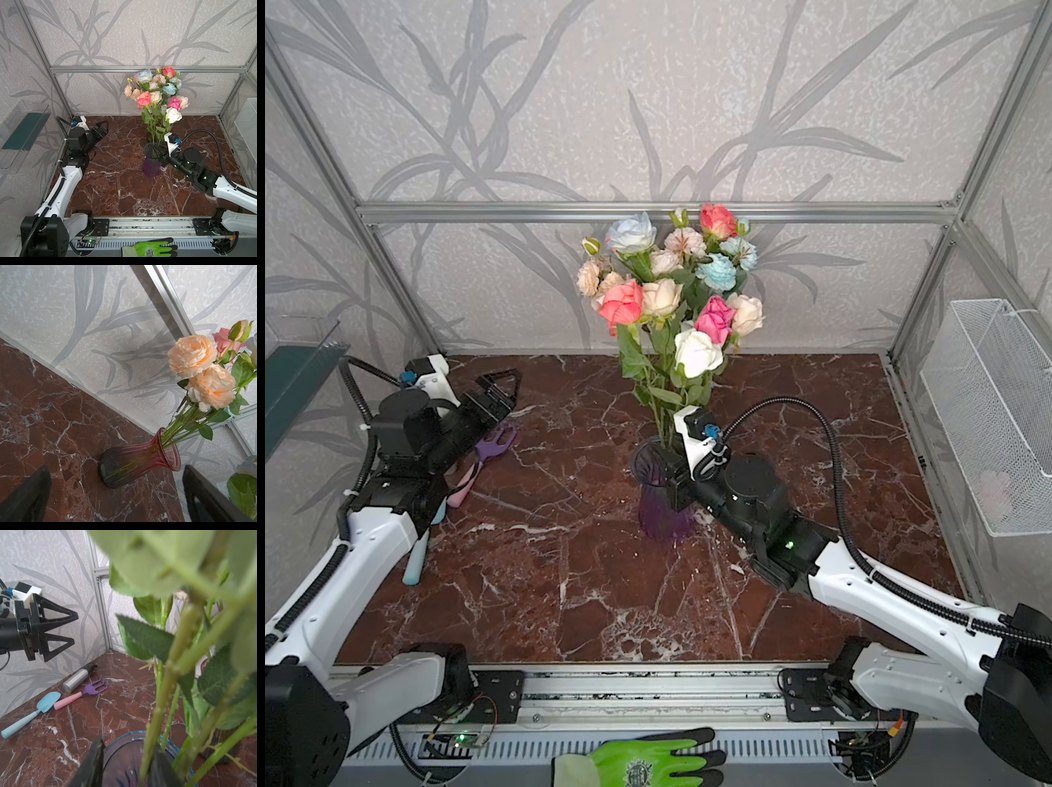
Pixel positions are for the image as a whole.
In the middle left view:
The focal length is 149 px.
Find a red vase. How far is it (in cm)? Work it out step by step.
Location: (129, 463)
Edge pixels: (98, 469), (176, 447)
Size in pixels = √((176 - 98)² + (469 - 447)²) = 81 px
Physical size ≈ 22.9 cm
Distance from the camera = focal length × physical size / size in pixels = 149 × 22.9 / 81 = 42.1 cm
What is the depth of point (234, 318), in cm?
44.3
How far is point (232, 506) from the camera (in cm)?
6.2
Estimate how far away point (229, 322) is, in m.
0.451
